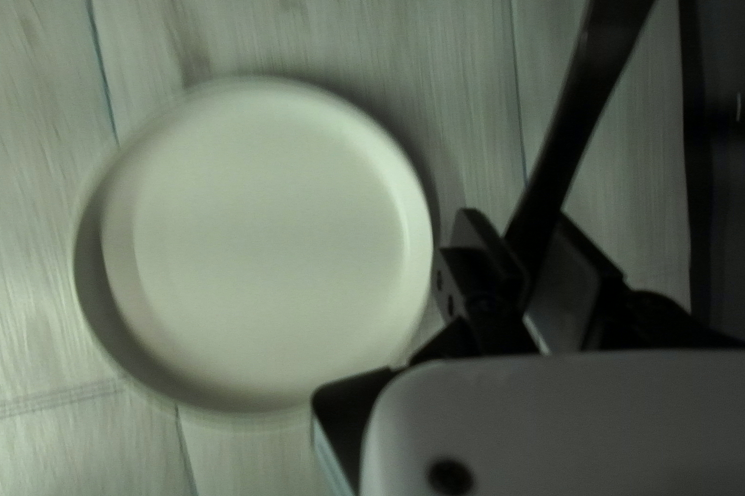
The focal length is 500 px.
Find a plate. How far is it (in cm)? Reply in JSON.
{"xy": [266, 246], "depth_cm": 36.4}
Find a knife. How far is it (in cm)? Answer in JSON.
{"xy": [581, 117], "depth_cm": 11.2}
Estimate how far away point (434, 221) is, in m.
0.39
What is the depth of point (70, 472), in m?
0.36
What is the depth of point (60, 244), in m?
0.34
